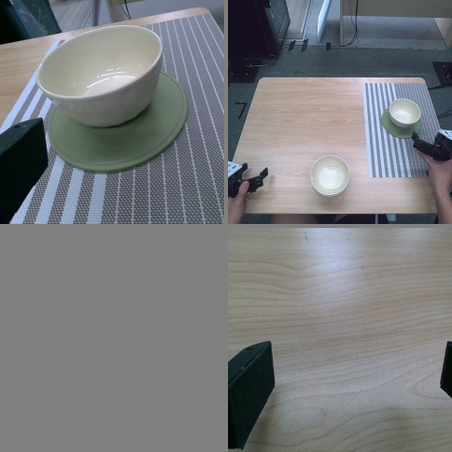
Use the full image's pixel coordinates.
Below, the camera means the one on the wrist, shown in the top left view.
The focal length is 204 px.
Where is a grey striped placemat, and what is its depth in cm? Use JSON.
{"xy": [212, 178], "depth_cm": 16.1}
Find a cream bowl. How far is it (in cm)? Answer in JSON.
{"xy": [101, 73], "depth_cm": 25.4}
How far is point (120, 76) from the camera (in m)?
0.254
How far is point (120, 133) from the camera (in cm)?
20.7
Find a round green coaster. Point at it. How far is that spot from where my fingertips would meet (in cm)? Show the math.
Where the fingertips would meet: at (144, 123), depth ~ 11.2 cm
Round green coaster: at (127, 140), depth ~ 19.8 cm
Ahead = object depth - fingertip depth = 19.8 - 11.2 = 8.6 cm
Right of the fingertips ~ -1.0 cm
Down from the fingertips ~ 2.1 cm
Distance = sqrt(ahead**2 + right**2 + down**2) = sqrt(8.6**2 + (-1.0)**2 + 2.1**2) = 8.9 cm
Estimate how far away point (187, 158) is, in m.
0.177
